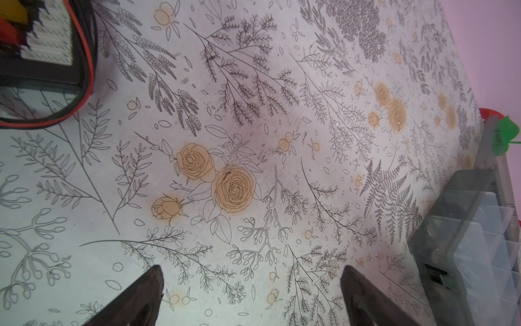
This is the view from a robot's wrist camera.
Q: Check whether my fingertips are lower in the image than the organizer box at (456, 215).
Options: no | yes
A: yes
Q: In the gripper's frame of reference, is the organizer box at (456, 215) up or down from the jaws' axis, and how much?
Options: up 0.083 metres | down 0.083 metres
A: down 0.083 metres
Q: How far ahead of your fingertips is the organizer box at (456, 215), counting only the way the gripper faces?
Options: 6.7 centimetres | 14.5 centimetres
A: 14.5 centimetres
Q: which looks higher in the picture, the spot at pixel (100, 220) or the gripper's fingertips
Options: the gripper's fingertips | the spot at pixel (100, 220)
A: the spot at pixel (100, 220)
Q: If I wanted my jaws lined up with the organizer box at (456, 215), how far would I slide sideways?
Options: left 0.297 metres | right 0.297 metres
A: right 0.297 metres
